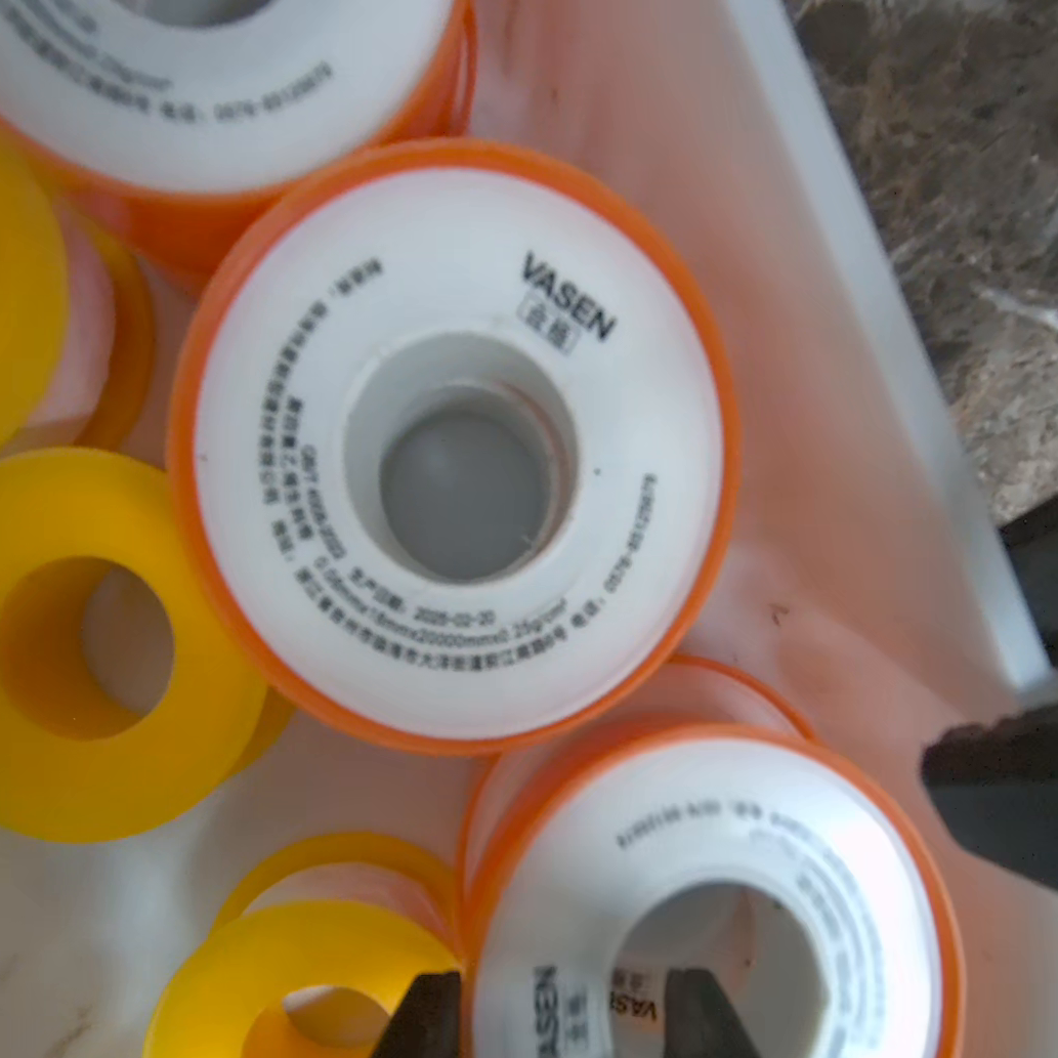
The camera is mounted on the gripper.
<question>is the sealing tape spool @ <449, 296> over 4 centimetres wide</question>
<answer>Yes.</answer>
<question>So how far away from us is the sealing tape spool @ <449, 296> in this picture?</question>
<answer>The sealing tape spool @ <449, 296> sits about 8.8 centimetres away.</answer>
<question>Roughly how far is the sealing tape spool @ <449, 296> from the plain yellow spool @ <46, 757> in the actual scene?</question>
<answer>That's roughly 9.1 centimetres.</answer>
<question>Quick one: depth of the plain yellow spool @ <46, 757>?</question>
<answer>Close to 10.8 centimetres.</answer>
